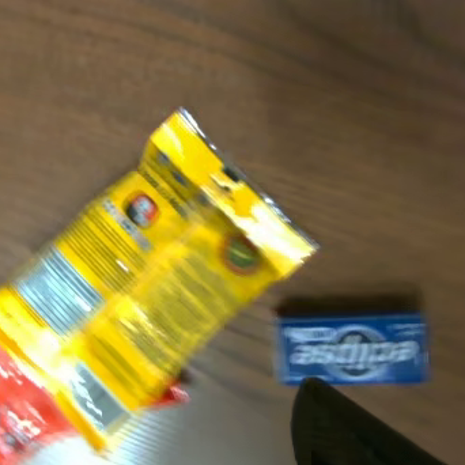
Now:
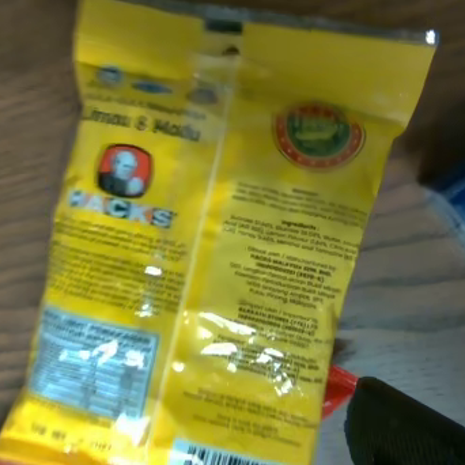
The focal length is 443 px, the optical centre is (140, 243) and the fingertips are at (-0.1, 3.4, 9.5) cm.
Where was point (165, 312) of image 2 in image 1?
[115, 291]
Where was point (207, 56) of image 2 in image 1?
[214, 182]
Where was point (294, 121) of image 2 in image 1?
[233, 240]
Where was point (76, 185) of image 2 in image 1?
[110, 198]
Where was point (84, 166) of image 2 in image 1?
[121, 193]
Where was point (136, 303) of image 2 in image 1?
[103, 277]
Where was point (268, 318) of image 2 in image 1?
[163, 324]
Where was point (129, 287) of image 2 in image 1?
[106, 266]
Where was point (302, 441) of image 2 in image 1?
[142, 400]
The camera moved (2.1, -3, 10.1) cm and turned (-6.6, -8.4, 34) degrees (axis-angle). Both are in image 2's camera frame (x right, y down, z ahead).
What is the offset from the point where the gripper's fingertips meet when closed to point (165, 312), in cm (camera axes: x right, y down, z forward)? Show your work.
Same point in image 1: (115, 291)
Lens distortion: small
Without the rotation = (115, 291) rotated by (6.6, 8.4, -34) degrees = (193, 230)
Disparity in y = 230 − 312 = -82 px
Pixels from centre = 230 − 243 = -13 px
Depth = (focal length × move down − pixels from centre × move ahead) ÷ disparity = (443 × (-3) − (-13) × 10.1) ÷ (-82) = (-1329 − (-131.3)) ÷ (-82) = -1197.7 ÷ (-82) = 14.6 cm
Right of the camera = (x − centre x) × depth ÷ focal length = (165 − 140) × 14.6 ÷ 443 = 0.8 cm
Down from the camera = (y − centre y) × depth ÷ focal length = (312 − 243) × 14.6 ÷ 443 = 2.3 cm
Offset = (right, down, depth) − fingertips = (0.8, 2.3, 14.6) − (-0.1, 3.4, 9.5) = (0.9, -1.1, 5.1) cm
Between the fingers? no
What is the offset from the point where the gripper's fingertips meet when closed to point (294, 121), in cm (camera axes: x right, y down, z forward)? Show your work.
Same point in image 1: (233, 240)
Lens distortion: small
Without the rotation = (233, 240) rotated by (6.6, 8.4, -34) degrees = (267, 116)
Disparity in x = 267 − 294 = -27 px
Pixels from centre = 267 − 140 = 127 px
Depth = (focal length × move right − pixels from centre × move ahead) ÷ disparity = (443 × 2.1 − 127 × 10.1) ÷ (-27) = (930.3 − 1282.7) ÷ (-27) = -352.4 ÷ (-27) = 13.1 cm
Right of the camera = (x − centre x) × depth ÷ focal length = (294 − 140) × 13.1 ÷ 443 = 4.6 cm
Down from the camera = (y − centre y) × depth ÷ focal length = (121 − 243) × 13.1 ÷ 443 = -3.6 cm
Offset = (right, down, depth) − fingertips = (4.6, -3.6, 13.1) − (-0.1, 3.4, 9.5) = (4.7, -7.0, 3.6) cm
Between the fingers? no
